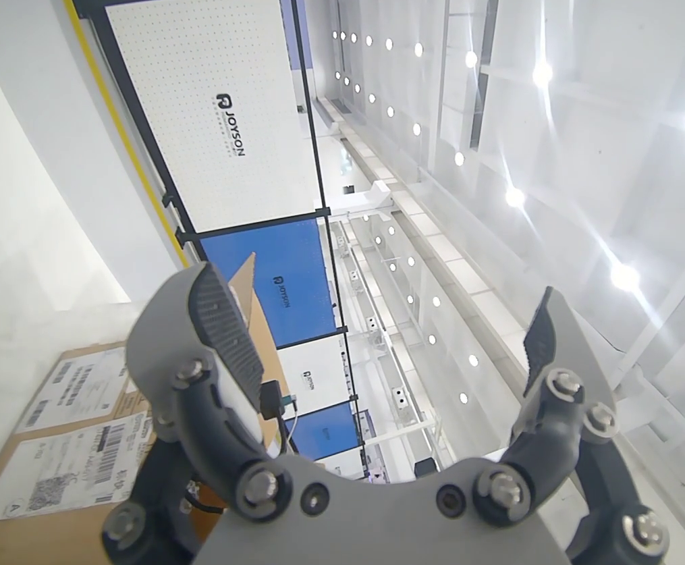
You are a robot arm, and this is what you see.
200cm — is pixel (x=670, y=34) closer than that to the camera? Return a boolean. false
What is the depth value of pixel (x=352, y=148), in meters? 9.41m
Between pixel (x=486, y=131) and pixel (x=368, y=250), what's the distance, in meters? 4.36m
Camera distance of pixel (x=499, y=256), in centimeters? 614cm
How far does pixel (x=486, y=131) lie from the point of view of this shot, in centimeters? 571cm
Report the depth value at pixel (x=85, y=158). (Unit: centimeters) 164cm
